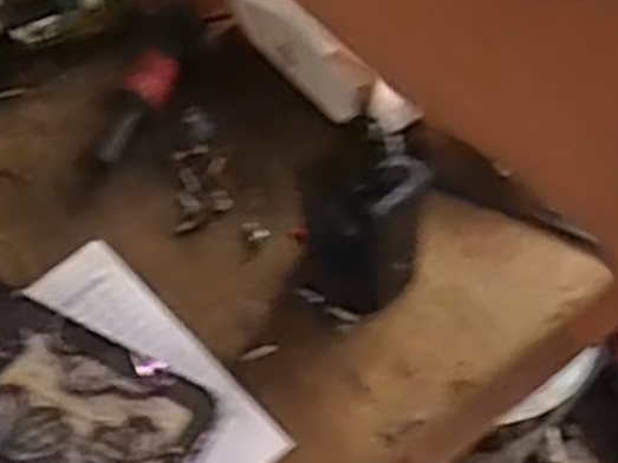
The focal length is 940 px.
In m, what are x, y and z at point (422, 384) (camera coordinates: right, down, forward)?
(0.053, 0.072, 0.437)

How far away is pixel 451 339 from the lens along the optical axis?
456 millimetres

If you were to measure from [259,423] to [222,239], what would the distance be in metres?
0.10

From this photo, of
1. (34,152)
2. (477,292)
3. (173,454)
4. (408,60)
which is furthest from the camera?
(34,152)

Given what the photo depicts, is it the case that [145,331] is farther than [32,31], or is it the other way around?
[32,31]

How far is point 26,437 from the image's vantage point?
427mm

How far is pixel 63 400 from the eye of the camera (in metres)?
0.43

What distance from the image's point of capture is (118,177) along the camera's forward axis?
0.51m

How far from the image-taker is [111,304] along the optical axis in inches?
18.50

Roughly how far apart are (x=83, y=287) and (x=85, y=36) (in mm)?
166

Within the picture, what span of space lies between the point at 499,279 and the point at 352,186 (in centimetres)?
11.6

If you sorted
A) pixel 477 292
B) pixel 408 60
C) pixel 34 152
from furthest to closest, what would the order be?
1. pixel 34 152
2. pixel 477 292
3. pixel 408 60

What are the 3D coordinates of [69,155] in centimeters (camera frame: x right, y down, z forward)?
(-13.1, -4.2, 52.4)

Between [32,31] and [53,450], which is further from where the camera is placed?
[32,31]

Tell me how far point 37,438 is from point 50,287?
8.2 cm

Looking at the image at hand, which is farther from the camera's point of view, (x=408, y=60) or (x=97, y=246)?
(x=97, y=246)

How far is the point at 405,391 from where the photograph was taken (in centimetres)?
43.5

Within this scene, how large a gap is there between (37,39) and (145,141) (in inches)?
3.97

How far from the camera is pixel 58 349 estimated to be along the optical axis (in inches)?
17.69

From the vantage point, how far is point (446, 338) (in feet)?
1.50

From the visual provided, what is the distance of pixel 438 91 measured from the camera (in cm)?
25.0

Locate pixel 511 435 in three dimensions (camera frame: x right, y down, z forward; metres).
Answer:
(0.154, 0.155, 0.706)

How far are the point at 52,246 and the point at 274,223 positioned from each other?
0.12 m
